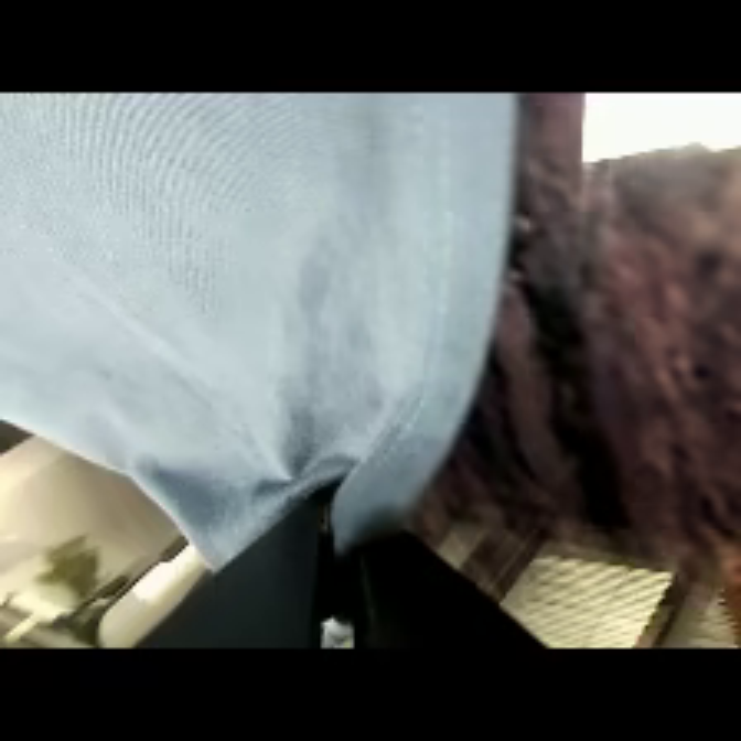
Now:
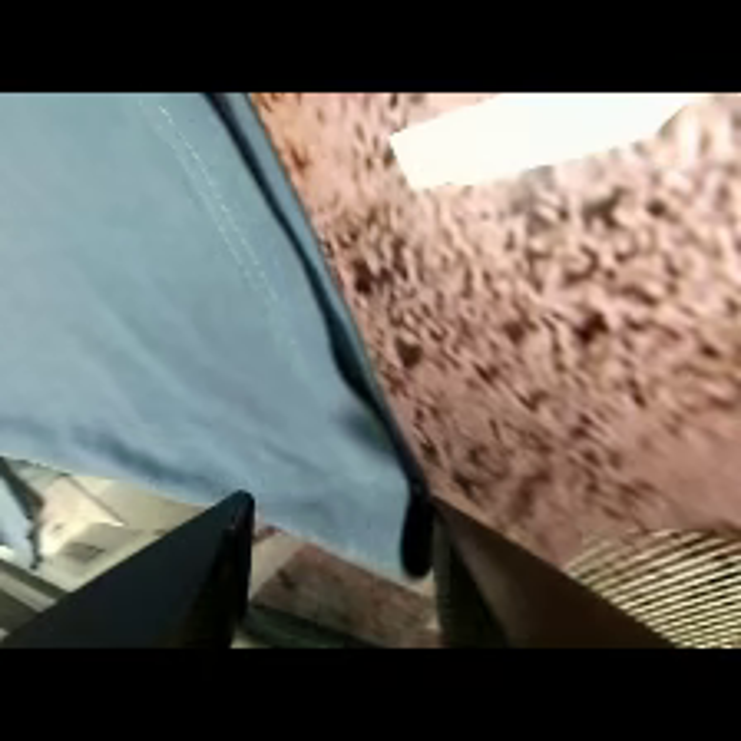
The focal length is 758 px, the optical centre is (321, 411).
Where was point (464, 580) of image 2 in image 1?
on the gripper
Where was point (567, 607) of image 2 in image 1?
on the gripper
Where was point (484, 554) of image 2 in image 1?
on the gripper
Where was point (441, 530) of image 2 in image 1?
on the gripper
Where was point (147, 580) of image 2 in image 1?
on the gripper
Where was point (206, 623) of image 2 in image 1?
on the gripper
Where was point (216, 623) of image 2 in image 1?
on the gripper
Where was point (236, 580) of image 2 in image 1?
on the gripper
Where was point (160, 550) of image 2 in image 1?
on the gripper
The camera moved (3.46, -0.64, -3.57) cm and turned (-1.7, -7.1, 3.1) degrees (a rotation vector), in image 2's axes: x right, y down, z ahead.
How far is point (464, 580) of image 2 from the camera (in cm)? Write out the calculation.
In image 1: it moves with the camera, so can't triangulate
Estimated depth ≈ 15.5 cm
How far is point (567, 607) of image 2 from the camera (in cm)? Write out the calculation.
In image 1: it moves with the camera, so can't triangulate
Estimated depth ≈ 13.1 cm
